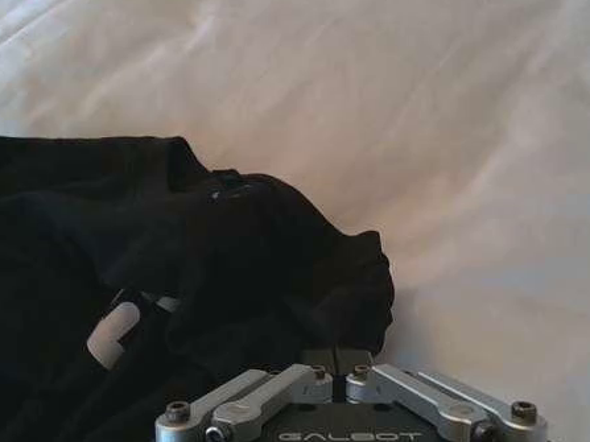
Question: The surface at (145,141) vs the black cloth seen at (155,302): how much deeper into the scene is the first? Answer in cm. Say it as you would aloud.
Answer: Ten centimetres

Question: The surface at (283,3) vs the surface at (17,286): how much deeper into the scene is the first? Answer in cm. Say it as you would aloud.
Answer: Twenty centimetres

Question: The surface at (48,13) vs the surface at (333,325): how much deeper into the scene is the first? Answer in cm. Say it as you would aloud.
Answer: Twenty-two centimetres

Question: The surface at (310,102) vs the surface at (33,304): how much deeper into the scene is the first? Answer in cm. Say it as you would aloud.
Answer: Twelve centimetres

Question: Find the distance between the surface at (333,325) and the black cloth seen at (155,302). Answer in cm. Say it as you would aloud.
Answer: Nine centimetres

Question: I'm wondering how far the surface at (145,141) is from the surface at (310,102). Answer in cm. Say it as you would aloud.
Answer: Thirteen centimetres

Question: How distant is the surface at (48,13) from the surface at (33,304)? Answer in cm. Say it as you would aloud.
Answer: Thirty-one centimetres

